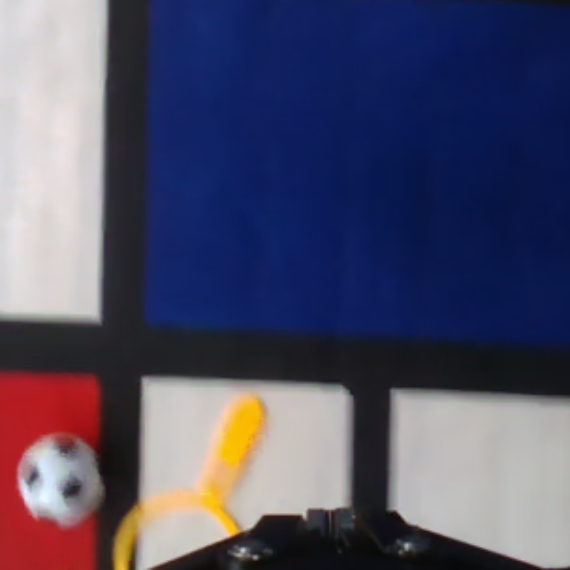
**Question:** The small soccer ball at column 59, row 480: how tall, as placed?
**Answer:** 30 mm.

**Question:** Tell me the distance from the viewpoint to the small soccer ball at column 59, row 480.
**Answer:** 346 mm.

